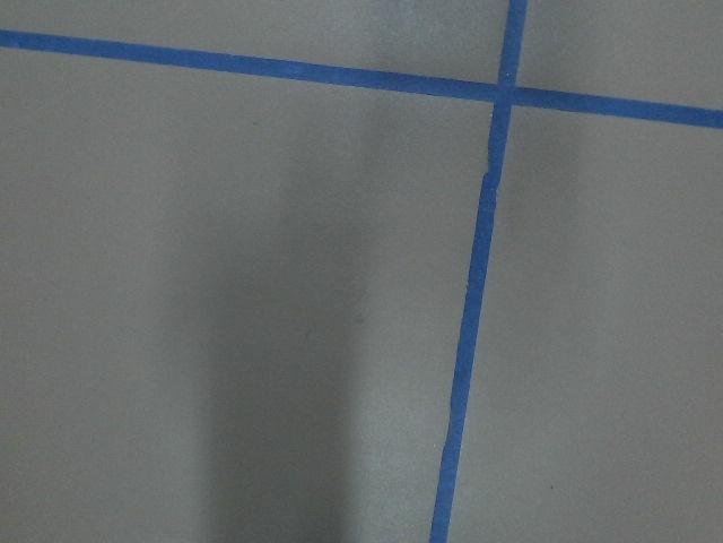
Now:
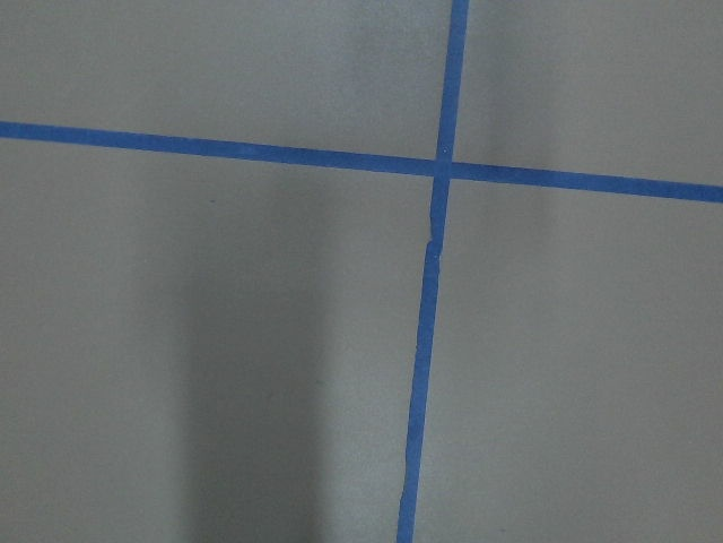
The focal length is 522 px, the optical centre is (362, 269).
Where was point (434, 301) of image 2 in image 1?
[488, 238]
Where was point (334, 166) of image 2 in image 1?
[387, 89]
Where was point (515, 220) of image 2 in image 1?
[582, 152]
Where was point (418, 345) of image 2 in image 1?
[469, 285]
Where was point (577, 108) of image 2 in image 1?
[656, 30]
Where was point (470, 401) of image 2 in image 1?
[523, 347]
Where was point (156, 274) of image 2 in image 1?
[193, 200]
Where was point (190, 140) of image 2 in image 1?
[233, 57]
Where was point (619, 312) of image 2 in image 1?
[691, 257]
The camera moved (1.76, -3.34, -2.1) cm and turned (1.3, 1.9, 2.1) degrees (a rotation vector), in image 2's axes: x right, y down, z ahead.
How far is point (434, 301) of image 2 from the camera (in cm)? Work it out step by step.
Same point in image 1: (488, 238)
Lens distortion: small
Corrected for the turn = (488, 238) rotated by (-1.3, -1.9, -2.1) degrees = (469, 246)
Parallax in y = 246 - 301 = -55 px
Pixels from centre = 246 - 269 = -23 px
Depth = (focal length × move down - pixels from centre × move ahead) / parallax = (522 × (-3.34) - (-23) × (-2.1)) / (-55) = (-1743.48 - 48.3) / (-55) = -1791.78 / (-55) = 32.6 cm
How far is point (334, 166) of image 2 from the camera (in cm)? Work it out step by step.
Same point in image 1: (387, 89)
Lens distortion: small
Corrected for the turn = (387, 89) rotated by (-1.3, -1.9, -2.1) degrees = (363, 102)
Parallax in y = 102 - 166 = -64 px
Pixels from centre = 102 - 269 = -167 px
Depth = (focal length × move down - pixels from centre × move ahead) / parallax = (522 × (-3.34) - (-167) × (-2.1)) / (-64) = (-1743.48 - 350.7) / (-64) = -2094.18 / (-64) = 32.7 cm
